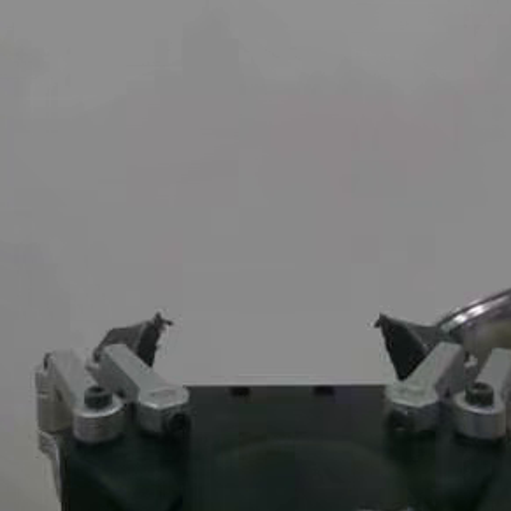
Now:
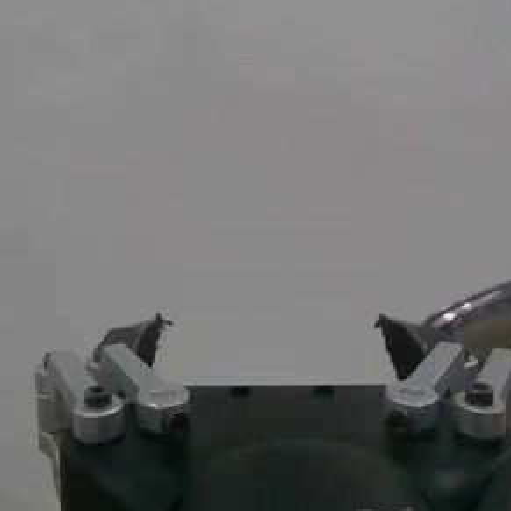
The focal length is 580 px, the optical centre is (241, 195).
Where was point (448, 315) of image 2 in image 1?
[459, 317]
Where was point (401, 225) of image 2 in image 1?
[414, 228]
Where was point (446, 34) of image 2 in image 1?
[461, 37]
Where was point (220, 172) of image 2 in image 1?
[235, 174]
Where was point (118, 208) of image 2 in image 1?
[134, 208]
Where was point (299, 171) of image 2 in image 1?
[313, 173]
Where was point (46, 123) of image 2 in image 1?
[64, 124]
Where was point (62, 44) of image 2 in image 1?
[80, 46]
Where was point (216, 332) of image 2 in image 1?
[230, 332]
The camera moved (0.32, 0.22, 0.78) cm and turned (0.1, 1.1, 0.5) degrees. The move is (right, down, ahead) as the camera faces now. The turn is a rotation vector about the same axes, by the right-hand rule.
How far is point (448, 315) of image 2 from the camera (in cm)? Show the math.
In image 1: (459, 317)
Lens distortion: small
Corrected for the turn = (459, 317) rotated by (-0.1, -1.1, -0.5) degrees = (448, 315)
Shift in x = 448 - 448 = 0 px, too small to triangulate
Depth ≈ 50.5 cm
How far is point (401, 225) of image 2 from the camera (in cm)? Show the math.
In image 1: (414, 228)
Lens distortion: small
Corrected for the turn = (414, 228) rotated by (-0.1, -1.1, -0.5) degrees = (402, 227)
Shift in y = 227 - 225 = 2 px, too small to triangulate
Depth ≈ 69.1 cm
